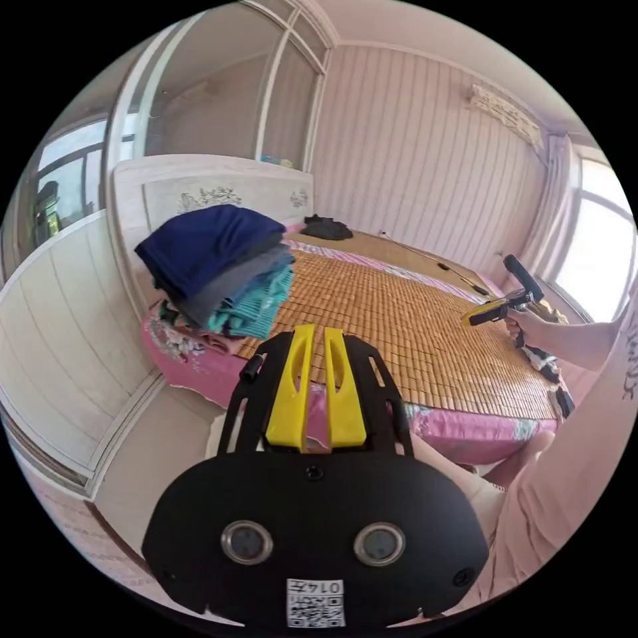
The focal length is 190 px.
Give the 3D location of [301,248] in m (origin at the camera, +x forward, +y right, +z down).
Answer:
(1.293, -0.144, -0.557)

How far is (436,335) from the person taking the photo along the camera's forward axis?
730 mm

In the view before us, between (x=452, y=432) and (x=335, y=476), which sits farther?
(x=452, y=432)

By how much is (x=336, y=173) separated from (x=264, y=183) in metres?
1.189

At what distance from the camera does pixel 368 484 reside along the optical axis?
42mm

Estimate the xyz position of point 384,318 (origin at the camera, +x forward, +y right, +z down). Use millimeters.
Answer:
(763, 267, -31)

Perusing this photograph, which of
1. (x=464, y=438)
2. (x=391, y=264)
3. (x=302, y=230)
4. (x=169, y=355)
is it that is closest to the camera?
(x=464, y=438)

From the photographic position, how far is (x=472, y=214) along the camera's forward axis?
157.3cm

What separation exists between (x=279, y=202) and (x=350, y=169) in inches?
43.19

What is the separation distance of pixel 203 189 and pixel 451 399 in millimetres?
1370

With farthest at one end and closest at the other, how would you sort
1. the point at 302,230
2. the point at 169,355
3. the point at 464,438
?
the point at 302,230 > the point at 169,355 > the point at 464,438

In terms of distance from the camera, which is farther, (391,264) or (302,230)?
(302,230)

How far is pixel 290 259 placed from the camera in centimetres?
57.2

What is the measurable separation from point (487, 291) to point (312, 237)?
172.3 centimetres

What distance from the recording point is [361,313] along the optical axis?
2.503 ft

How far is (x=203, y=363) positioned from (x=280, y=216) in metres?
1.423

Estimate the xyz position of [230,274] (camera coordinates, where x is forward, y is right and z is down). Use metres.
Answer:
(0.402, -0.213, -0.121)

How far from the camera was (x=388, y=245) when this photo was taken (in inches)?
71.49

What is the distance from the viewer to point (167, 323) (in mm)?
486

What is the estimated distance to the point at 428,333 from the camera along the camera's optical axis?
731 millimetres

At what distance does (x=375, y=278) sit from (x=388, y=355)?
0.612m

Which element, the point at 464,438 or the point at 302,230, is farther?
the point at 302,230

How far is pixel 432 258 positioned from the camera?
1837 mm
